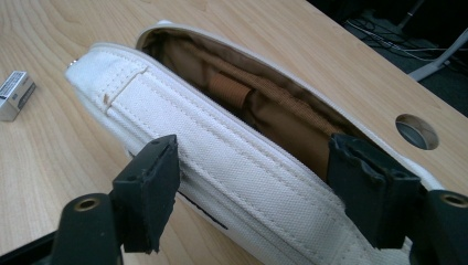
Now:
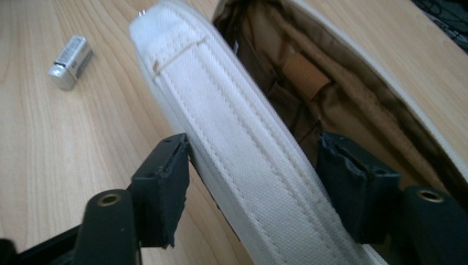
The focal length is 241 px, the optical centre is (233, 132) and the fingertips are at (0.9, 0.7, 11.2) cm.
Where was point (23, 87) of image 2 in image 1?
out of view
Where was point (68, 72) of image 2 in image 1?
[9, 104]
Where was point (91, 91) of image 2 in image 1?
[34, 119]
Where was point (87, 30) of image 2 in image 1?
[29, 65]
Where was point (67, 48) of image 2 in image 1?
[8, 82]
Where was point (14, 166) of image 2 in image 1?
out of view
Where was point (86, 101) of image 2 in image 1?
[30, 128]
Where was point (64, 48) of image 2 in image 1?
[4, 82]
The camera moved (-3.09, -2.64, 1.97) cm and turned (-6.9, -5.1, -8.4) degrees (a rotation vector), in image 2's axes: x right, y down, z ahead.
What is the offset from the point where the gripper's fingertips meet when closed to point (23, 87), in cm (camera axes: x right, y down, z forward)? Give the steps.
Same point in image 1: out of view, so can't triangulate
Estimated depth ~ 19.1 cm
Right of the camera ~ -16.8 cm
Down from the camera ~ -3.6 cm
From the fingertips = (right, down, depth) - fingertips = (-16.8, -3.6, 19.1) - (0.9, 0.7, 11.2) = (-17.7, -4.3, 7.9) cm
Between the fingers? no
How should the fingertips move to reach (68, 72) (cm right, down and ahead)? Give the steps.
Same point in image 1: (9, 104)
Lens distortion: small
With the camera's turn undone = (9, 104) rotated by (6.9, 5.1, 8.4) degrees = (49, 48)
Shift in y = 48 - 72 = -24 px
Pixels from centre = 48 - 132 = -84 px
Depth = (focal length * move down - pixels from centre * move ahead) / shift = (241 * (-2.64) - (-84) * 1.97) / (-24) = (-636.24 - (-165.48)) / (-24) = -470.76 / (-24) = 19.6 cm
Right of the camera = (x - centre x) * depth / focal length = (68 - 233) * 19.6 / 241 = -13.4 cm
Down from the camera = (y - centre y) * depth / focal length = (72 - 132) * 19.6 / 241 = -4.9 cm
From the fingertips = (right, down, depth) - fingertips = (-13.4, -4.9, 19.6) - (0.9, 0.7, 11.2) = (-14.3, -5.6, 8.4) cm
Between the fingers? no
